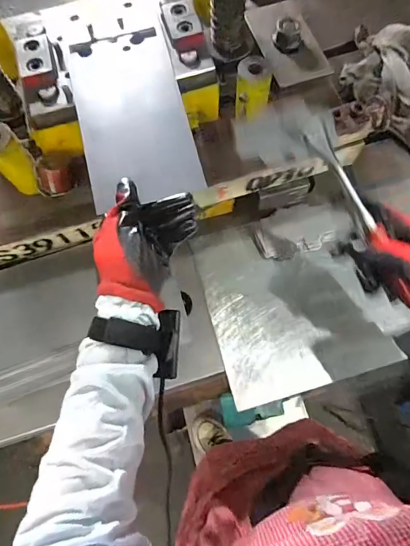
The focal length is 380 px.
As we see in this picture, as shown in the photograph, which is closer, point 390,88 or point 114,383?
point 114,383

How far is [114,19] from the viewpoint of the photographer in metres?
0.466

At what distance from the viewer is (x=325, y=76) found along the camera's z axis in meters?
0.501

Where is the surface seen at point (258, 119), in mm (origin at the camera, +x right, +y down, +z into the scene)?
(59, -170, 412)

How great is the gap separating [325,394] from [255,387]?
833 mm

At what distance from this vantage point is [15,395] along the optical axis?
54.0cm

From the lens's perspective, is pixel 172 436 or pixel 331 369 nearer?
pixel 331 369

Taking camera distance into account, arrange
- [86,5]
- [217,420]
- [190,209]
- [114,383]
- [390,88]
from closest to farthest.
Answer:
1. [114,383]
2. [190,209]
3. [86,5]
4. [390,88]
5. [217,420]

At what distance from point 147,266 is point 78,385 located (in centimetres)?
12.1

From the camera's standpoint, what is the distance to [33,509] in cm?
31.1

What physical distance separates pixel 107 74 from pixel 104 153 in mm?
106

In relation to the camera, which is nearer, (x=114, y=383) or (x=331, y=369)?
(x=114, y=383)

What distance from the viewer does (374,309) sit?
0.555m

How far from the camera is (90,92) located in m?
0.427

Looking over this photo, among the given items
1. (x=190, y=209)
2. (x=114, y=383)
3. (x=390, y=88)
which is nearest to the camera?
(x=114, y=383)

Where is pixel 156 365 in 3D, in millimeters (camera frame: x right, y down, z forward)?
(-46, 88, 373)

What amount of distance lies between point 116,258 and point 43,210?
0.226 meters

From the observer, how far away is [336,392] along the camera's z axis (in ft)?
4.132

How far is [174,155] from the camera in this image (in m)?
0.414

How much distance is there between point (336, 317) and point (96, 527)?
404mm

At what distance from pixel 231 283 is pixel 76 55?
1.201ft

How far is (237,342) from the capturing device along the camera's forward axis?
560 millimetres

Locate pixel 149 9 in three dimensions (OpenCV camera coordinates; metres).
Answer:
(-0.071, -0.338, 0.466)
